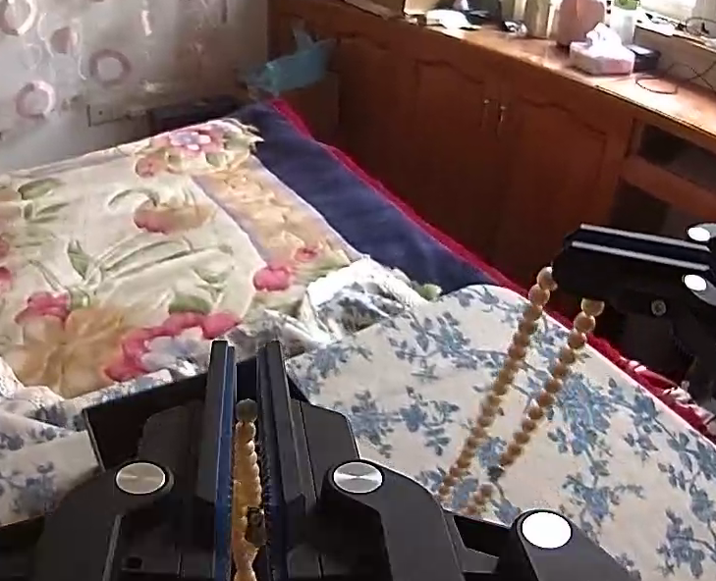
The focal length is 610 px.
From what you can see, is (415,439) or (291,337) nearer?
(415,439)

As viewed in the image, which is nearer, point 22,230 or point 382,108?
point 22,230

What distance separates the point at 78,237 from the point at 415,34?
3.679 ft

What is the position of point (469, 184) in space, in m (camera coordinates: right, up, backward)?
(0.325, 0.293, -1.697)

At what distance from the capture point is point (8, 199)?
1.120 metres

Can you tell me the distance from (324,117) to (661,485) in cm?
176.4

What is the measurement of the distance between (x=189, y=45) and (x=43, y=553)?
2207 mm

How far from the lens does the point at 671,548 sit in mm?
345

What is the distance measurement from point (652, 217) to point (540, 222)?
31.9cm

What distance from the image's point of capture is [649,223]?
1.491 meters

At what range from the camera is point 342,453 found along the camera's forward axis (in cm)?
9.5

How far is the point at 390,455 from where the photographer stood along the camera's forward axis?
401 millimetres

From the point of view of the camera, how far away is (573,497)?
0.380m

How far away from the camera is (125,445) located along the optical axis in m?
0.352

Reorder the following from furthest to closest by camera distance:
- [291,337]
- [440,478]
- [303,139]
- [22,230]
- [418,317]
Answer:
[303,139], [22,230], [291,337], [418,317], [440,478]

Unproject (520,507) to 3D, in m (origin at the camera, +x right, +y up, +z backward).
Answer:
(0.110, -0.144, -0.372)

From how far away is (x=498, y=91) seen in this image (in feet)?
4.923
